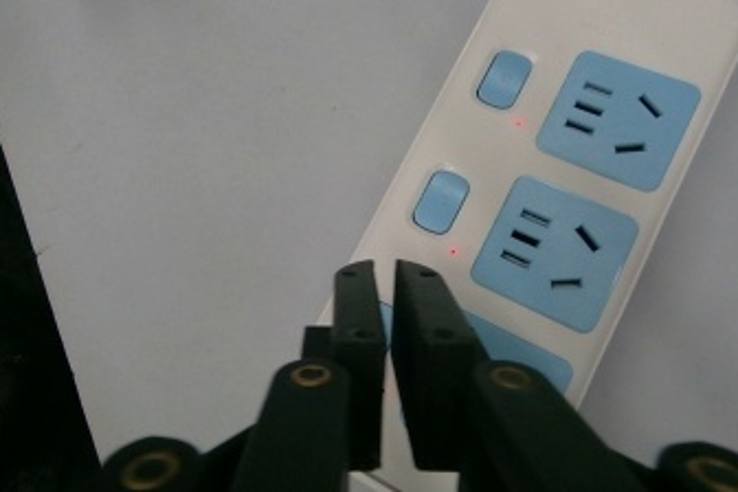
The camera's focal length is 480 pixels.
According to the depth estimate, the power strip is 5.2 inches from the camera.
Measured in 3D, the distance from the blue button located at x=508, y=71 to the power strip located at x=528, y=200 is 1.6 inches.
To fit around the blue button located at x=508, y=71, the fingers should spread 0.4 inches.
